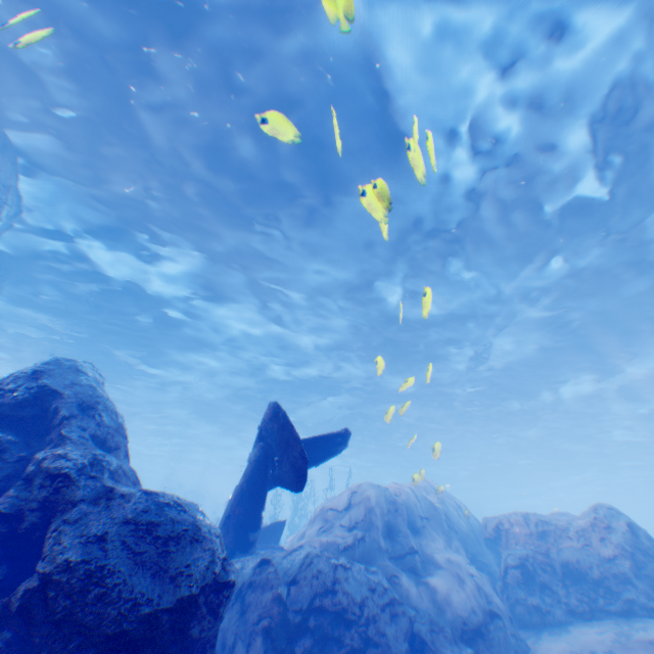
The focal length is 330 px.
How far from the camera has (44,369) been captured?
6.47 metres

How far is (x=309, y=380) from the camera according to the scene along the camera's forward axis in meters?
25.6

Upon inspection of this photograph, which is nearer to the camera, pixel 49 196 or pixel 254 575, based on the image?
pixel 254 575

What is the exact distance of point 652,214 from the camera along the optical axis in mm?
12086

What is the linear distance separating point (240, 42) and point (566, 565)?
17762 millimetres

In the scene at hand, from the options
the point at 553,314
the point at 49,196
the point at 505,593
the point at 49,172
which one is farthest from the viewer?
the point at 553,314

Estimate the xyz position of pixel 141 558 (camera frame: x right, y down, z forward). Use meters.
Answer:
(-2.30, 2.87, 4.05)

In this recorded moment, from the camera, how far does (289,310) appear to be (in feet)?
60.3

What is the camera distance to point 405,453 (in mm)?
40531

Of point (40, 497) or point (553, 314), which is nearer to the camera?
point (40, 497)

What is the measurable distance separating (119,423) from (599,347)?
78.5 ft

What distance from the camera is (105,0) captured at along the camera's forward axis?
8328 millimetres

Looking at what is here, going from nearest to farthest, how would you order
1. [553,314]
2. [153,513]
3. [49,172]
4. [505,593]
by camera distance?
1. [153,513]
2. [505,593]
3. [49,172]
4. [553,314]

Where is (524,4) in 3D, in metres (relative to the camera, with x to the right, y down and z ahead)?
(4.76, -7.76, 7.87)

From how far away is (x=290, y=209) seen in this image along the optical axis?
42.7 feet

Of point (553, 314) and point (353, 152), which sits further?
point (553, 314)

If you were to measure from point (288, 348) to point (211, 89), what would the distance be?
14.8 metres

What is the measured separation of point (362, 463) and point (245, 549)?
40.9m

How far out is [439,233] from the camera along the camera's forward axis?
44.1 feet

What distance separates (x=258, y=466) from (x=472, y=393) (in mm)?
22191

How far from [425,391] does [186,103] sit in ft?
76.1

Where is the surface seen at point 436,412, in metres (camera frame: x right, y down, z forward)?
(9.76, 7.58, 29.06)

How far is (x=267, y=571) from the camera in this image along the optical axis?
23.8ft
